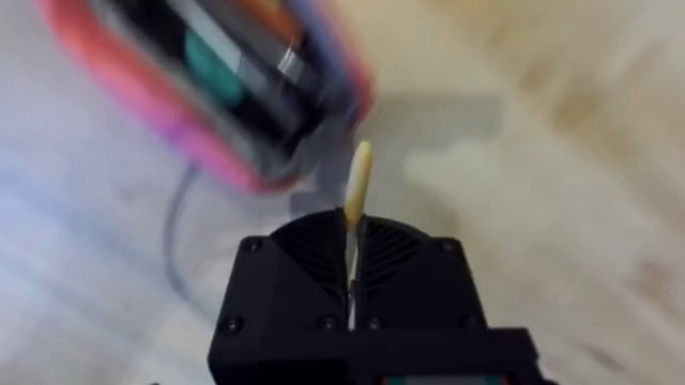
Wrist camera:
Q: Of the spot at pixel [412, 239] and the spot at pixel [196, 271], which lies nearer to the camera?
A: The spot at pixel [412, 239]
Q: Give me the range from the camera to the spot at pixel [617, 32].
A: 26.1 centimeters
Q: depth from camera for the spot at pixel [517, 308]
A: 30.4 centimeters
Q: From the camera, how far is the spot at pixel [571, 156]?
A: 28.0 centimeters
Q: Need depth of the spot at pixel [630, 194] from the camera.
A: 29.3 centimeters
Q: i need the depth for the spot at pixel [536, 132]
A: 27.2 centimeters
